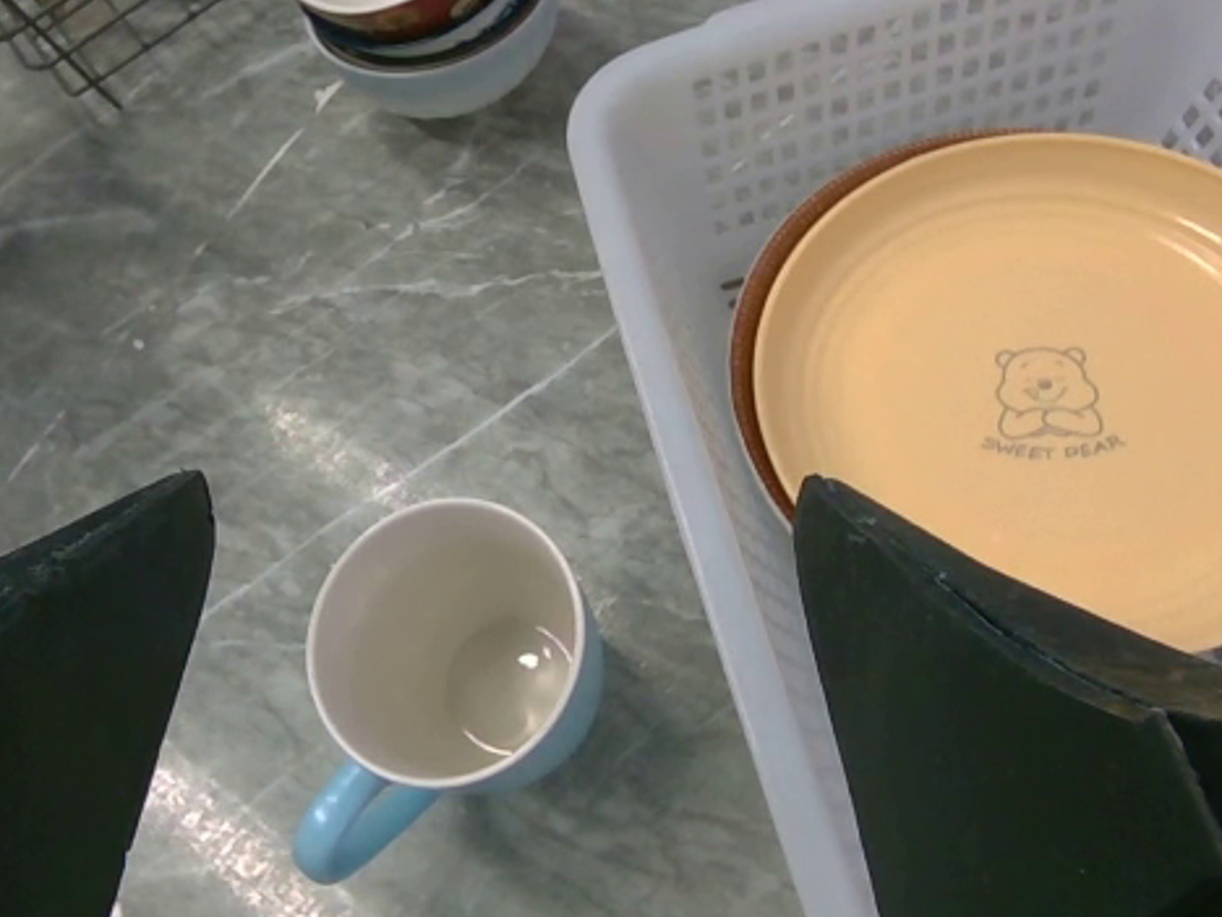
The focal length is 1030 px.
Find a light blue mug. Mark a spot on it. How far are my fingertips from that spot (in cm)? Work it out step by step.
Where the fingertips would meet: pixel (497, 501), depth ≈ 14.9 cm
Light blue mug: pixel (453, 641), depth ≈ 36.9 cm
Forward = object depth - fingertip depth = 36.9 - 14.9 = 22.0 cm
Right of the fingertips ≈ -2.4 cm
Down from the fingertips ≈ 7.8 cm
Distance = √(forward² + right² + down²) = √(22.0² + (-2.4)² + 7.8²) = 23.5 cm
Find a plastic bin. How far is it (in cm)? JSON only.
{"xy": [1173, 14], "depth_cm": 37.6}
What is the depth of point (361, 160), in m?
0.51
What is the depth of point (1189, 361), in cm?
35.2
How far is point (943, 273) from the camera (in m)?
0.39
